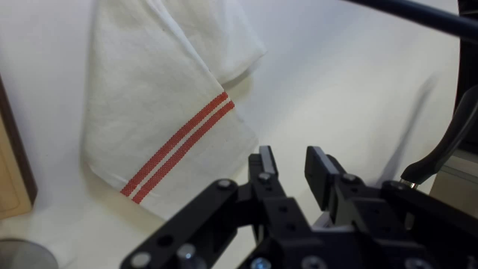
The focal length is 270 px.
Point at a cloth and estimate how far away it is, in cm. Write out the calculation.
Location: (149, 93)
Edge pixels: (86, 101), (236, 112)
Span in pixels = √((236 − 86)² + (112 − 101)²) = 150 px
True span ≈ 14.5 cm
Depth = focal length × true span / span in pixels = 270 × 14.5 / 150 = 26.1 cm
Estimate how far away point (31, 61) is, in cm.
22.1
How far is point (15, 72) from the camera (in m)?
0.22
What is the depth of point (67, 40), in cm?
22.8
